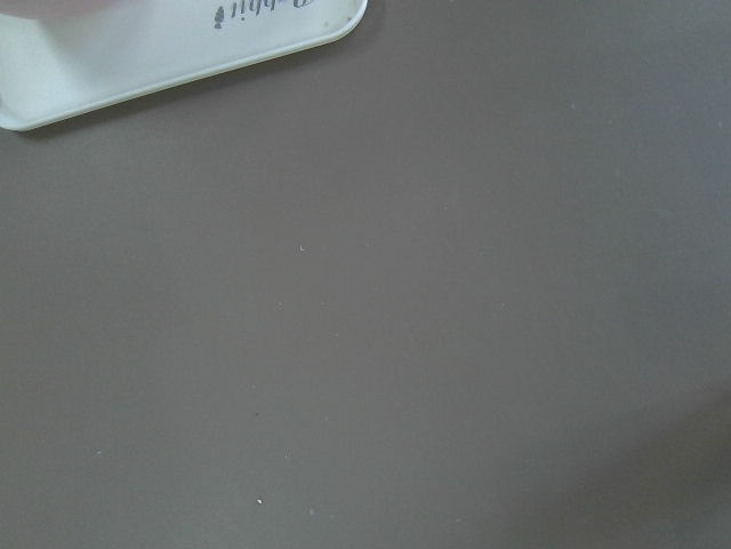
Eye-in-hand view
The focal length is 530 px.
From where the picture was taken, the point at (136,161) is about 15.6 in away.
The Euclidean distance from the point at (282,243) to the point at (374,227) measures 2.6 in.
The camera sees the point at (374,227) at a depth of 14.7 in.
